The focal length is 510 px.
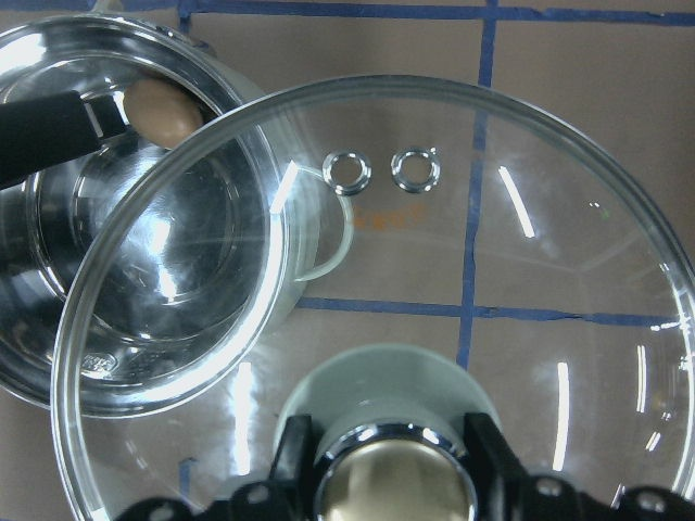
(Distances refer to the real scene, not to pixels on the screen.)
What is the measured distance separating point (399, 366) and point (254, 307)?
17.0 centimetres

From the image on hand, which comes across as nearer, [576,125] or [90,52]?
[90,52]

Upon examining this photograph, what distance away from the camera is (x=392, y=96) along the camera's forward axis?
0.594ft

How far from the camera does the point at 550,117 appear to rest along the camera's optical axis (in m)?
0.180

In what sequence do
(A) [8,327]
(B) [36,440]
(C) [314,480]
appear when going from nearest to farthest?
(C) [314,480] < (A) [8,327] < (B) [36,440]

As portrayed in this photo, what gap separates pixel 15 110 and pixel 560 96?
1.191ft

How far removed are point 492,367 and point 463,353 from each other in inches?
1.05

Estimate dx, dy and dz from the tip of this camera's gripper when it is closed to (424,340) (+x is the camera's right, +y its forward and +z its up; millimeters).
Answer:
(52, 271, -11)

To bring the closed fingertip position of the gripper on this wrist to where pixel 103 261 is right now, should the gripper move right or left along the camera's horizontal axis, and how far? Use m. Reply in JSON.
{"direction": "left", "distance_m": 0.101}

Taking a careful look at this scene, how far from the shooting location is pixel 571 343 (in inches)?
15.68

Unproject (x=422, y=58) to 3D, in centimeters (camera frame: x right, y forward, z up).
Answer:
(5.7, 39.7, 15.9)

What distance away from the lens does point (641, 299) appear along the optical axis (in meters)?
0.370

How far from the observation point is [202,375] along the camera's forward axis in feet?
1.012

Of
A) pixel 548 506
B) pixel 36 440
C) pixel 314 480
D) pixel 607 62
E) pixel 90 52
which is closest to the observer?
pixel 548 506

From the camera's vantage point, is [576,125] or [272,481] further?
[576,125]

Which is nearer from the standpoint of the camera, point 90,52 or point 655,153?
point 90,52

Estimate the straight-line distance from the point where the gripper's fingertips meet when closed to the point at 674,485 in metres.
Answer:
0.120

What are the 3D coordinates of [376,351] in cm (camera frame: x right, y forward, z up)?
(0.8, 15.7, -2.8)

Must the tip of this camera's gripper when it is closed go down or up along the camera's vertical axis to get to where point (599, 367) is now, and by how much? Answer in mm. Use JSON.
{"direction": "down", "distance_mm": 25}

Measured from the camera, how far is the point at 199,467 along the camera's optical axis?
1.415ft

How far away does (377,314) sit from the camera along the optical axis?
0.431 meters

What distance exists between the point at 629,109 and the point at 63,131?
0.391 meters

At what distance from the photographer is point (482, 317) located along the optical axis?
42.6cm

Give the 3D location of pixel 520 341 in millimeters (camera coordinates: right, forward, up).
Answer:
(143, 422, -67)

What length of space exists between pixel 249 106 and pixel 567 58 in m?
0.309

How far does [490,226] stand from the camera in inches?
15.01

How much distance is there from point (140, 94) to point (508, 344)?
34.1 centimetres
